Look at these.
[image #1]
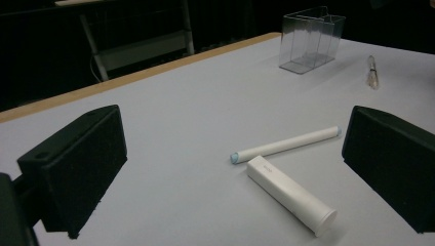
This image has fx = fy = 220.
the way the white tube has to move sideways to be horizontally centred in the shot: left.
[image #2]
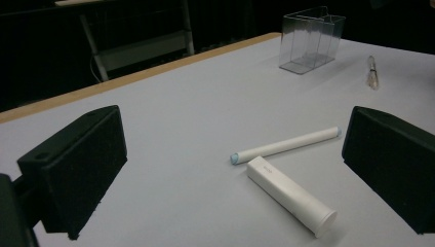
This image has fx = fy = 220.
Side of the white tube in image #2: right.
